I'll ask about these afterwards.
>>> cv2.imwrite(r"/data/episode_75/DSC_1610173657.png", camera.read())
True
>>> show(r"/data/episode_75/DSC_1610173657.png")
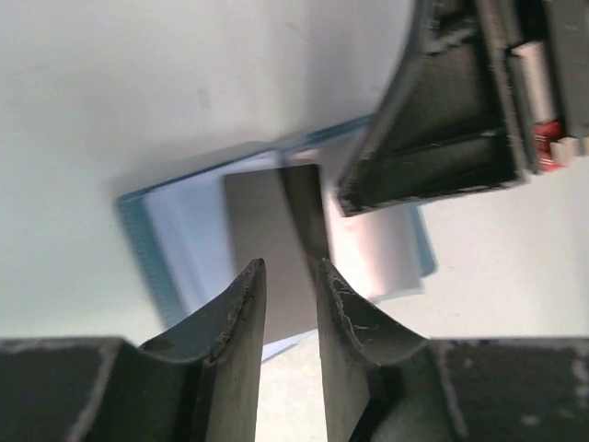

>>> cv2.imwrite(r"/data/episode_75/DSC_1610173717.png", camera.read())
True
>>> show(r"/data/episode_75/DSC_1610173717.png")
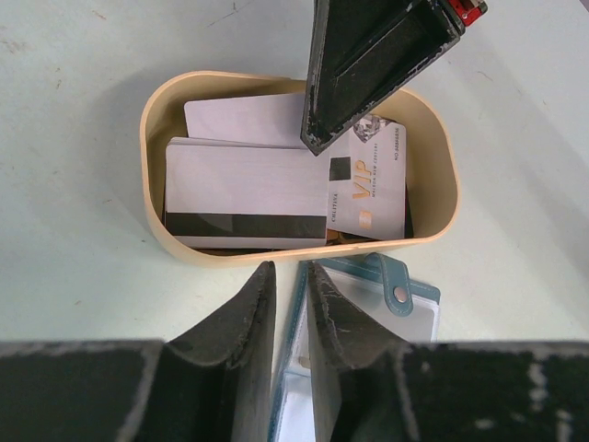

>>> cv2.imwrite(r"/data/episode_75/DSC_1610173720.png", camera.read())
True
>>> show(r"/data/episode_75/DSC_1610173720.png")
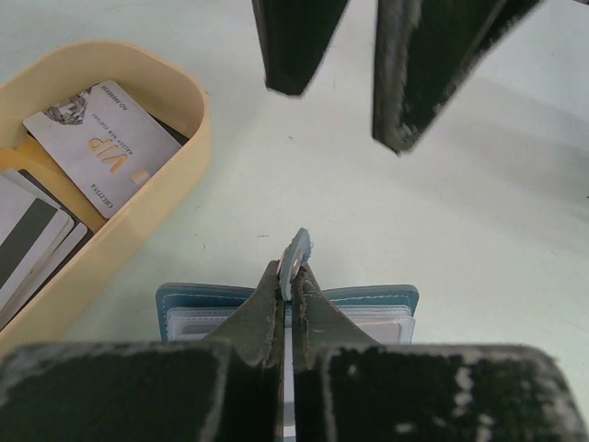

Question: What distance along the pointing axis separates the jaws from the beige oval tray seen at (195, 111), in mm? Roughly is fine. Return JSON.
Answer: {"result_mm": 108}

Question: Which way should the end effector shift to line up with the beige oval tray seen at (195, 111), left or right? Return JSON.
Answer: {"result": "left"}

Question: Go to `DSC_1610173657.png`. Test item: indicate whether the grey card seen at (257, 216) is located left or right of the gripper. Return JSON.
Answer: {"result": "left"}

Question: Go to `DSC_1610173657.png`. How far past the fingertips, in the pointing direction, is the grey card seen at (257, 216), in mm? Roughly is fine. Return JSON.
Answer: {"result_mm": 43}

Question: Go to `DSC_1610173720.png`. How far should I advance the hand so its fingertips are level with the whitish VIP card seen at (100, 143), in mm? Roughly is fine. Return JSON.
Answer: {"result_mm": 90}

